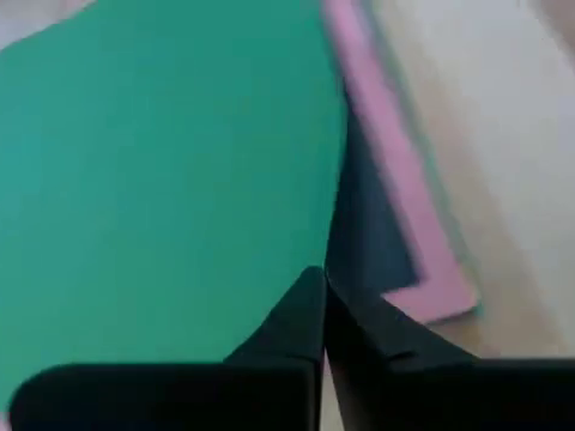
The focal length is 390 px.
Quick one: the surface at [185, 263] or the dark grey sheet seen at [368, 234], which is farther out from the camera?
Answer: surface at [185, 263]
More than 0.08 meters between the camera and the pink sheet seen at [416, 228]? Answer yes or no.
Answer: Yes
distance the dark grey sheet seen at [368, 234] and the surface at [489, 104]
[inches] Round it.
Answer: 3
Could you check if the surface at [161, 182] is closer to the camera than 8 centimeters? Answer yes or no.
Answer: No
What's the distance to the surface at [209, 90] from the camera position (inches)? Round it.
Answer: 8
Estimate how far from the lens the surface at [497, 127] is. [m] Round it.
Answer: 0.15
